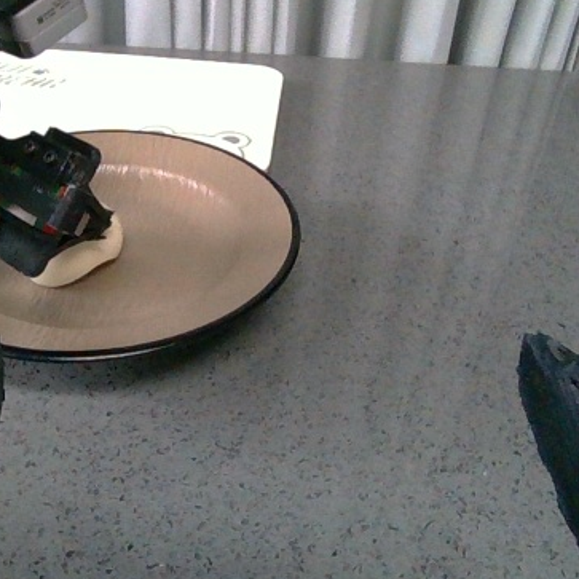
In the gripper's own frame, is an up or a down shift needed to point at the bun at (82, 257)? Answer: down
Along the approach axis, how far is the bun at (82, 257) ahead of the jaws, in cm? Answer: 20.3
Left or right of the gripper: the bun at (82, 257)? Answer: left
